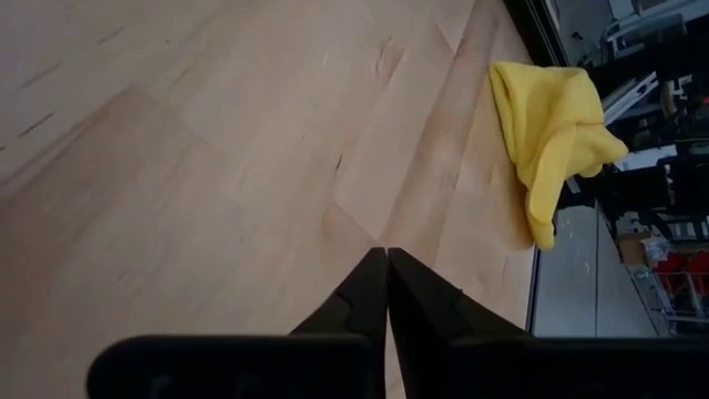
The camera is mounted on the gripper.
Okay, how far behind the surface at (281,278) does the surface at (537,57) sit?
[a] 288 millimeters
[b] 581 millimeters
a
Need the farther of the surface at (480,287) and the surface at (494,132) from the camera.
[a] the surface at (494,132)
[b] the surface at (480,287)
a
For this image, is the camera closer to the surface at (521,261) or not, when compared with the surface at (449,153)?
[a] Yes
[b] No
b
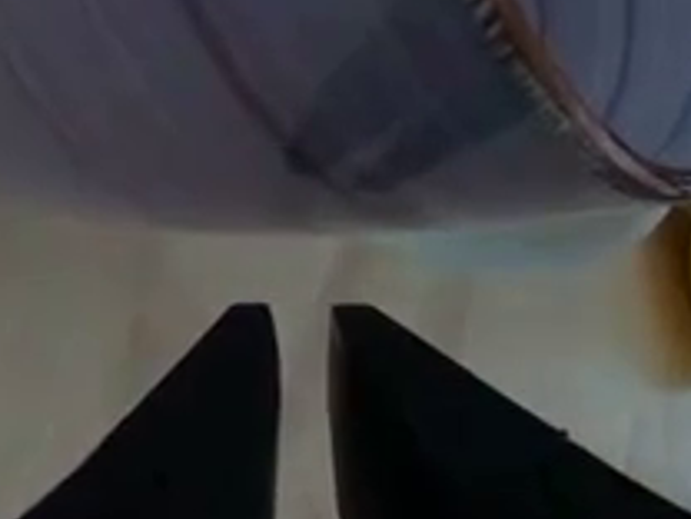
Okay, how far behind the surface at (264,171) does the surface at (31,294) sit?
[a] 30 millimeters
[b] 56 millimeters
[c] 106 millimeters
b
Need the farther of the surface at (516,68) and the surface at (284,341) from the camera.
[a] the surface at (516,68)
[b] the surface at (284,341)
b
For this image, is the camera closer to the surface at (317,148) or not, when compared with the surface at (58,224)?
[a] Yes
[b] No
a
